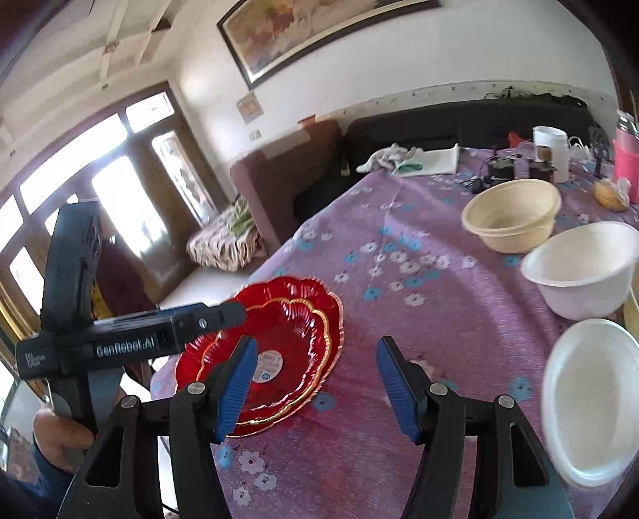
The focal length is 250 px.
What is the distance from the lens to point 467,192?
1.275 ft

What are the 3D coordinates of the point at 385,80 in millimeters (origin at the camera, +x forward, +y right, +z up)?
(1281, 502, 1397)

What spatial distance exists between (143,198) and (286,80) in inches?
84.55

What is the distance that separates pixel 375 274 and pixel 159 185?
3.222 meters

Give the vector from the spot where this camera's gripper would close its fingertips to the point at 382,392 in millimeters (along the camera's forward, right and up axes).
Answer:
(62, 57, -65)

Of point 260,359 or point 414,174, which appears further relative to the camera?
point 414,174

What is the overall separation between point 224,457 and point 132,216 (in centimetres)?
314.8

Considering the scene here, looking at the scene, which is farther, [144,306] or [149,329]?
[144,306]

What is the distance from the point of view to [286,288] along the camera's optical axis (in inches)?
11.83

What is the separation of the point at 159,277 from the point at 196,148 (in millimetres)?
1818

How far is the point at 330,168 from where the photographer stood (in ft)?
5.560

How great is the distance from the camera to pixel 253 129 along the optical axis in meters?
2.272

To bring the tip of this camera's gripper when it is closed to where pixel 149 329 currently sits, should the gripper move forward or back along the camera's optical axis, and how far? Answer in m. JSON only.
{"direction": "back", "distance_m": 0.032}

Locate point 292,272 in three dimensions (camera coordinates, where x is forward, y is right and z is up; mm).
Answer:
(390, -37, 6)

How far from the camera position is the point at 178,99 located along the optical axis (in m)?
2.371

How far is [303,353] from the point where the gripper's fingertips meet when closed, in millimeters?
128

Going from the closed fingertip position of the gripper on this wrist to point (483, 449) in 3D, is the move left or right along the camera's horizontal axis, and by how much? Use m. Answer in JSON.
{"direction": "right", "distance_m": 0.051}

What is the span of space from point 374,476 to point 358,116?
2056 millimetres

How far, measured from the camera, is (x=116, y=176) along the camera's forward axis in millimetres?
2030

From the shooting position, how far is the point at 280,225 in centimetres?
151.2

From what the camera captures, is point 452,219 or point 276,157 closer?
point 452,219

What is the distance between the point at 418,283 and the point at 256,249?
1.512 m

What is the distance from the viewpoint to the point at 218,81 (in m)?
1.958

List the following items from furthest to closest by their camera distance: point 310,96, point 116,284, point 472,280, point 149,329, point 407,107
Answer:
1. point 310,96
2. point 407,107
3. point 116,284
4. point 472,280
5. point 149,329

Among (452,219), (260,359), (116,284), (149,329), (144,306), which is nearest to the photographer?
(149,329)

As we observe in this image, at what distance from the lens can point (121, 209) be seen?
7.130ft

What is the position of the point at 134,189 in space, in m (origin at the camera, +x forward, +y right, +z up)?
(2.265, -2.211, 1.059)
